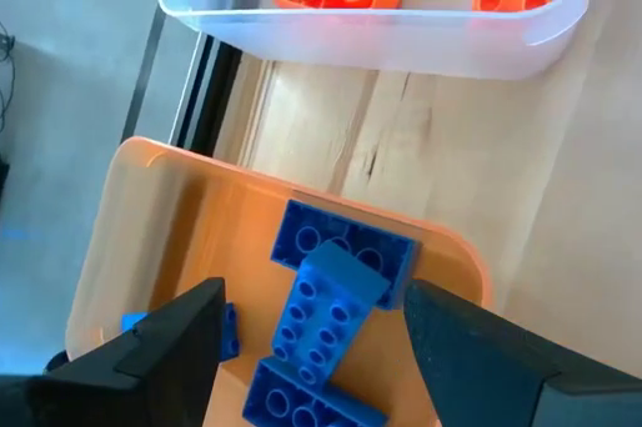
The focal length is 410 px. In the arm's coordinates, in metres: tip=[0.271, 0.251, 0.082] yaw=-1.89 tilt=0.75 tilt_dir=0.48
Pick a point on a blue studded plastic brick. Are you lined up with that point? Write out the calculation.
Blue studded plastic brick: at (339, 289)
Where the gripper would land if it went straight down: (385, 295)
Offset right in the image ≈ -0.016 m
Offset up in the image ≈ 0.003 m
Image right, in the arm's axes = (cos(yaw), sin(yaw)) = (cos(-1.89), sin(-1.89)) = (-0.314, -0.949)
Image up, in the arm's axes = (-sin(yaw), cos(yaw)) = (0.949, -0.314)
Move = offset right × image right + offset up × image up = -0.016 × (-0.314, -0.949) + 0.003 × (0.949, -0.314) = (0.008, 0.014) m
New position = tip + move = (0.271, 0.251) + (0.008, 0.014) = (0.279, 0.265) m
Distance to move = √(0.008² + 0.014²) = 0.016 m
Lined up (within 0.02 m)? 0.016 < 0.02, so yes
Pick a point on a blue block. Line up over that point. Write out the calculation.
Blue block: at (309, 417)
Where the gripper would land if it went straight down: (385, 295)
Offset right in the image ≈ -0.050 m
Offset up in the image ≈ -0.058 m
Image right, in the arm's axes = (cos(yaw), sin(yaw)) = (cos(-1.89), sin(-1.89)) = (-0.314, -0.949)
Image up, in the arm's axes = (-sin(yaw), cos(yaw)) = (0.949, -0.314)
Move = offset right × image right + offset up × image up = -0.050 × (-0.314, -0.949) + (-0.058) × (0.949, -0.314) = (-0.039, 0.066) m
New position = tip + move = (0.271, 0.251) + (-0.039, 0.066) = (0.232, 0.317) m
Distance to move = √((-0.039)² + 0.066²) = 0.077 m
Lined up to begin with (within 0.02 m)? 0.077 ≥ 0.02, so no
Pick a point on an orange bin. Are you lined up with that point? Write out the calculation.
Orange bin: at (191, 210)
Where the gripper would land if it went straight down: (385, 295)
Offset right in the image ≈ -0.137 m
Offset up in the image ≈ 0.052 m
Image right, in the arm's axes = (cos(yaw), sin(yaw)) = (cos(-1.89), sin(-1.89)) = (-0.314, -0.949)
Image up, in the arm's axes = (-sin(yaw), cos(yaw)) = (0.949, -0.314)
Move = offset right × image right + offset up × image up = -0.137 × (-0.314, -0.949) + 0.052 × (0.949, -0.314) = (0.092, 0.114) m
New position = tip + move = (0.271, 0.251) + (0.092, 0.114) = (0.363, 0.365) m
Distance to move = √(0.092² + 0.114²) = 0.146 m
Lined up (within 0.02 m)? 0.146 ≥ 0.02, so no
